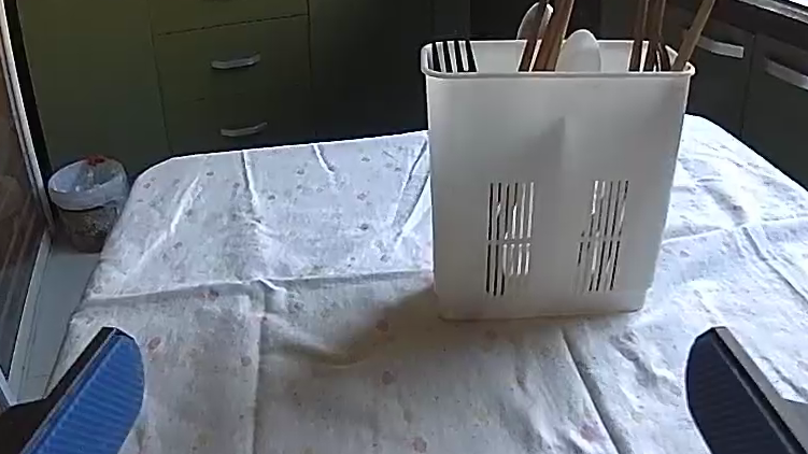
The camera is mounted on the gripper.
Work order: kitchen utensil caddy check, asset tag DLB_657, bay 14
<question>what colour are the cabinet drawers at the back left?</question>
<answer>The drawers are green.</answer>
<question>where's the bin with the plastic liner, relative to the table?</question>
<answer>on the floor, left of the table</answer>
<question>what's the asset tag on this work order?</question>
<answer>DLB_657</answer>
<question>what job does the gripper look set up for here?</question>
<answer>probably handling utensils or their holder</answer>
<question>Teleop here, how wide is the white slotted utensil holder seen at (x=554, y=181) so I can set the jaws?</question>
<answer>About 13.5cm</answer>
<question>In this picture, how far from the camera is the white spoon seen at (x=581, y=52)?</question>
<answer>About 37.1cm</answer>
